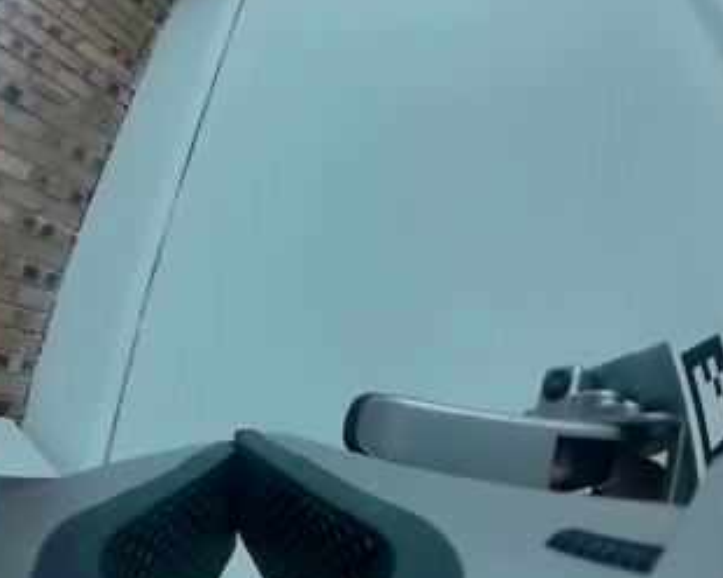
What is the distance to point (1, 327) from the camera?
1.786 ft

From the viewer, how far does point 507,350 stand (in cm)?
38.9

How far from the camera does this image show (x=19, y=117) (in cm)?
53.0

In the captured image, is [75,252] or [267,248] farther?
[75,252]

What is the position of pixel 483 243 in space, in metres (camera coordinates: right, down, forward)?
(0.143, -0.051, 0.427)

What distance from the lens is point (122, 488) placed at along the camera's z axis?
0.063 m

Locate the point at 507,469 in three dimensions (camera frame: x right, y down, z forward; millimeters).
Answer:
(55, 64, 126)

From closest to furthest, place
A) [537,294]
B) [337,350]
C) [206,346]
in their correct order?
[537,294] → [337,350] → [206,346]

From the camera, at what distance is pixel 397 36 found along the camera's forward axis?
559mm

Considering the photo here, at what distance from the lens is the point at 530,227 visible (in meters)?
0.416

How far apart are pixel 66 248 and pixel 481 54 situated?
3.337ft

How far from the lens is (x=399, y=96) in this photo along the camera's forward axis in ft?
1.710

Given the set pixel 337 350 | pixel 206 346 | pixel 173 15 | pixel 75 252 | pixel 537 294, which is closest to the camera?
pixel 537 294

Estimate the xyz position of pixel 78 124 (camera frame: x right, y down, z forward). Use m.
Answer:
(-0.743, -0.468, 0.690)

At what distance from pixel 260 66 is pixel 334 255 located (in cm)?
49.5

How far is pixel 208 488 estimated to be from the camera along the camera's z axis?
0.271 feet

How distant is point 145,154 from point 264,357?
0.622 metres

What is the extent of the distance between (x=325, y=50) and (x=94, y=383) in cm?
80.9

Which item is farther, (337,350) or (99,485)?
(337,350)

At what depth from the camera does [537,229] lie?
41.2 centimetres

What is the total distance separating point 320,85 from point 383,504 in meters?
0.657

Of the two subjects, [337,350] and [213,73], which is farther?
[213,73]

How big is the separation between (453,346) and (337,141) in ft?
1.133
